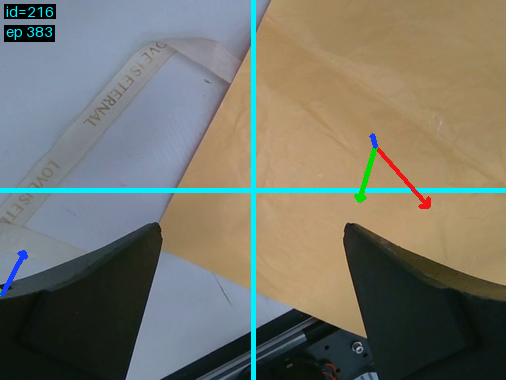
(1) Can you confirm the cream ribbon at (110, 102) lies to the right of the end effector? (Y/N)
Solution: N
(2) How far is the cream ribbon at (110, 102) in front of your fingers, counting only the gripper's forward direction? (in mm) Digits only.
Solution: 161
